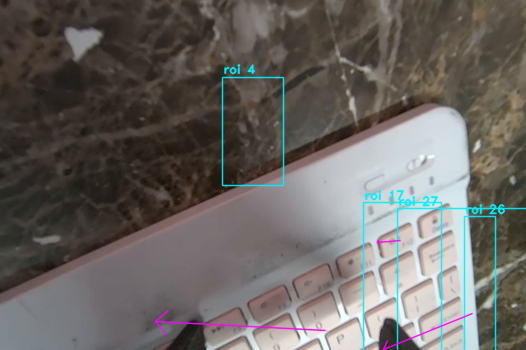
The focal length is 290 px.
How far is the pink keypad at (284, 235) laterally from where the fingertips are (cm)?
left: 0.2 centimetres

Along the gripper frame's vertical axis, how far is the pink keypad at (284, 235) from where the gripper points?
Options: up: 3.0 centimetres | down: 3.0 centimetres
up: 3.0 centimetres

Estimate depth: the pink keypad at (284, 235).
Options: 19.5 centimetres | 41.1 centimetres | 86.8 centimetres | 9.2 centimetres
9.2 centimetres

